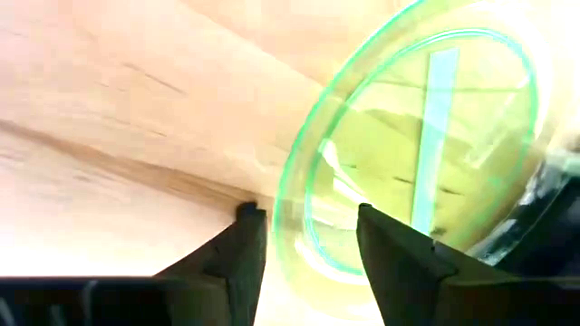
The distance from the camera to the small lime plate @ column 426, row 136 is 12 cm.
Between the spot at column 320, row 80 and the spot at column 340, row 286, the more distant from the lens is the spot at column 340, row 286.
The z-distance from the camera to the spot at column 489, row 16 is 11 cm.
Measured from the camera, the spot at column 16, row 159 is 8 cm away.
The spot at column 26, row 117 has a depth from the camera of 8 cm.
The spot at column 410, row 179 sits 13 cm from the camera.
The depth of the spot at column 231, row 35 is 9 cm.
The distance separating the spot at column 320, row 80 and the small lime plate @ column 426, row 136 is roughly 5 cm.
